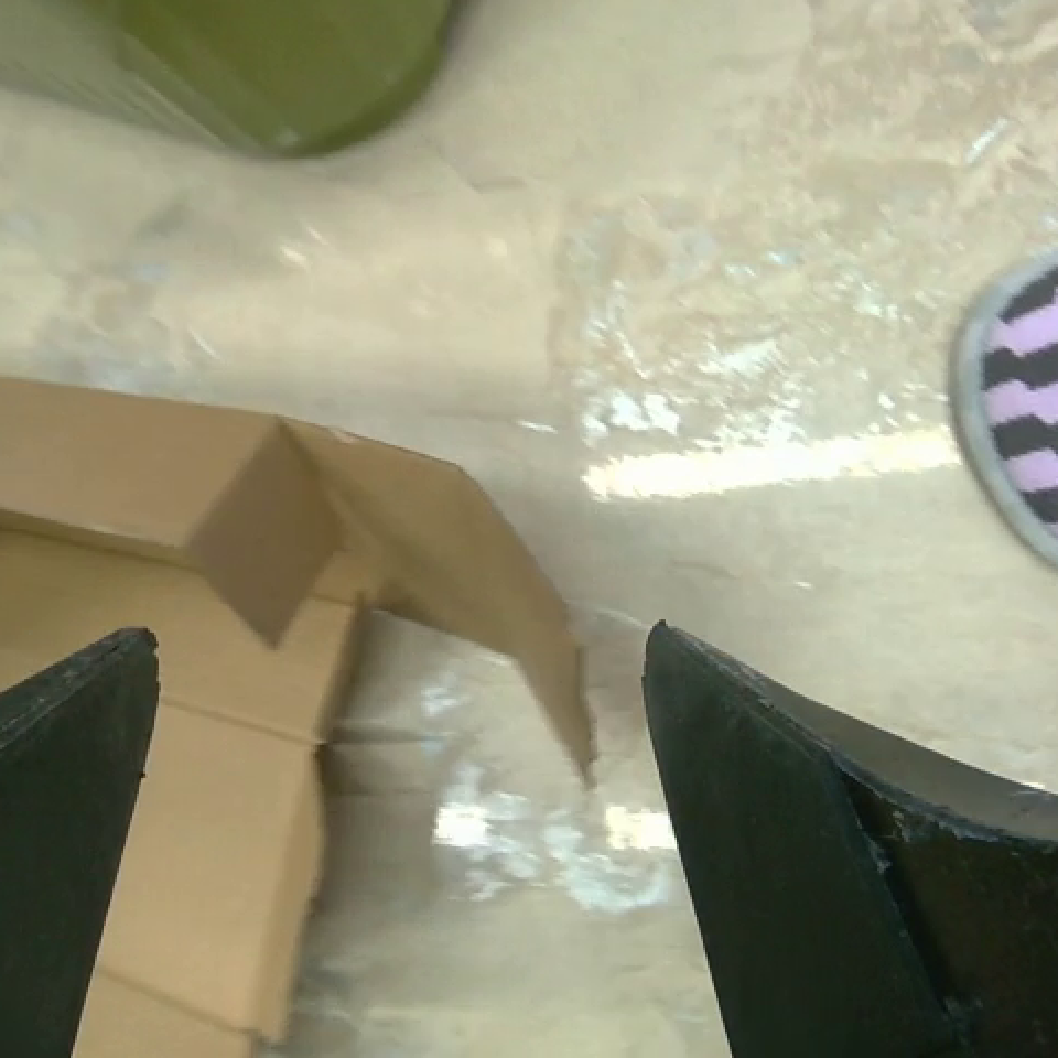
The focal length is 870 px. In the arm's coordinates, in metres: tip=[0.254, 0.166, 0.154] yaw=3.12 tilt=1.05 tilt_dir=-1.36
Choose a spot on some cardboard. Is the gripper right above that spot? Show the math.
Cardboard: pixel (84, 512)
Where the gripper would land: (560, 649)
Error right in the picture ~ -0.092 m
Error up in the picture ~ 0.032 m
Picture right, in the arm's axes = (cos(yaw), sin(yaw)) = (cos(3.12), sin(3.12)) = (-1.000, 0.022)
Picture up, in the arm's axes = (-sin(yaw), cos(yaw)) = (-0.022, -1.000)
Move = error right * picture right + error up * picture up = -0.092 * (-1.000, 0.022) + 0.032 * (-0.022, -1.000) = (0.091, -0.034) m
Goal = tip + move = (0.254, 0.166) + (0.091, -0.034) = (0.345, 0.132) m
Length of the move = sqrt(0.091**2 + (-0.034)**2) = 0.097 m
Lined up (within 0.02 m)? 0.097 >= 0.02, so no
